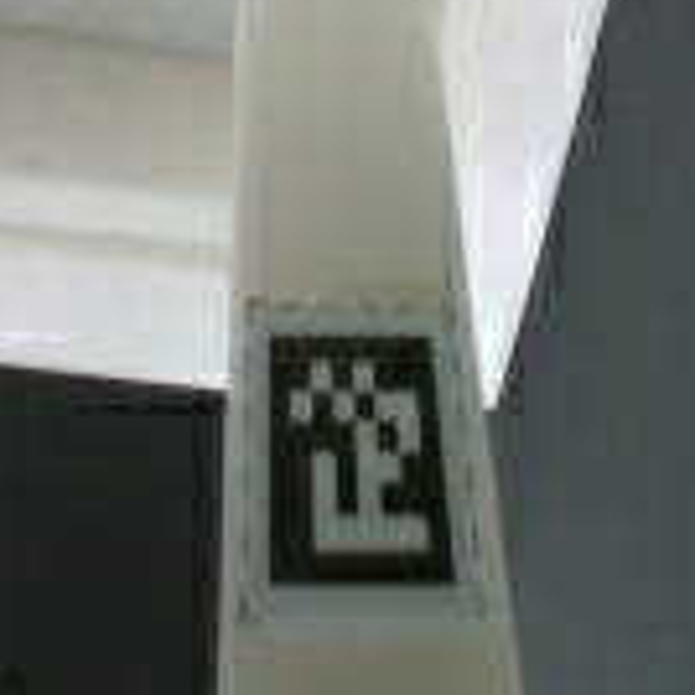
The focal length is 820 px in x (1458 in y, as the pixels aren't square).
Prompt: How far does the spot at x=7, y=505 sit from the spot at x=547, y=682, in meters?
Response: The distance is about 0.18 meters.

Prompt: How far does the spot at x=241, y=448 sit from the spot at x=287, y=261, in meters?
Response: The distance is about 0.02 meters.

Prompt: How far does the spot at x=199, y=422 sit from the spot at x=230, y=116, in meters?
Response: The distance is about 0.07 meters.

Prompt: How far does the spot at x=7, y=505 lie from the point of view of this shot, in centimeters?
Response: Maybe 24 centimeters.

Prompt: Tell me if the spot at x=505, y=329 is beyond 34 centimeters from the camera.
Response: no

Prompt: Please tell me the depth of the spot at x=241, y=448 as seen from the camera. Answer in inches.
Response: That's 4 inches.

